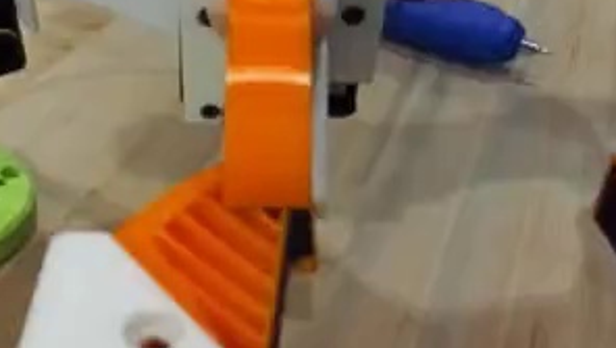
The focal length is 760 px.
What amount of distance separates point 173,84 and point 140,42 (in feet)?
0.188

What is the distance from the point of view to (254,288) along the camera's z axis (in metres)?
0.169

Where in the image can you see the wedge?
[213, 253]

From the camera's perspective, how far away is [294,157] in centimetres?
13.8

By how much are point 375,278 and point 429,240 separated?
4.6 cm

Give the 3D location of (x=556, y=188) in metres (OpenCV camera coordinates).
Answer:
(0.154, 0.009, 0.485)

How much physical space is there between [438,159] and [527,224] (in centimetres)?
6.9

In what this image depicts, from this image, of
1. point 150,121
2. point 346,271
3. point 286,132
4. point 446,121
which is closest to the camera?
point 286,132

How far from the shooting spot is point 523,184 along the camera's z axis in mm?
484

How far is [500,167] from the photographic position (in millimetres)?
494

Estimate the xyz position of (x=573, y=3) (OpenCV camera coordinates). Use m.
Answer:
(0.241, -0.157, 0.710)

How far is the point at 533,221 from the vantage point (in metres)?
0.456

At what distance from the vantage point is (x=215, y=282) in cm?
17.0

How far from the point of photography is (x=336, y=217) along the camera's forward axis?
0.431 metres

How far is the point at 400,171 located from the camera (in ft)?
1.552

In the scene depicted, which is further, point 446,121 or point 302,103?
point 446,121

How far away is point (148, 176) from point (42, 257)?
0.271 feet

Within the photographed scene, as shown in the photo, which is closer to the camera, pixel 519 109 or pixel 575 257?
pixel 575 257
